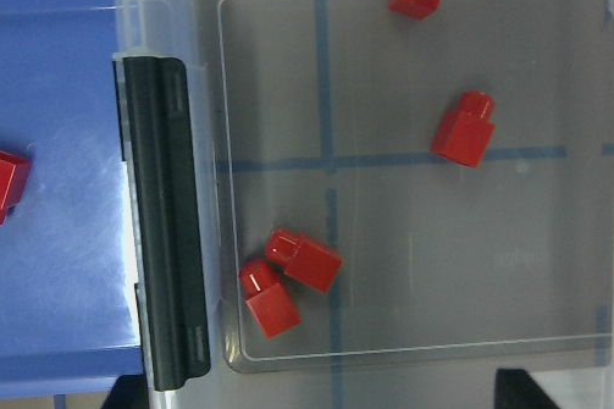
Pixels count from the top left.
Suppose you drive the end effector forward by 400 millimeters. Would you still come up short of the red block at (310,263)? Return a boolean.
False

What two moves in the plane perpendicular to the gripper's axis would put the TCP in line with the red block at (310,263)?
13 millimeters to the right, 37 millimeters down

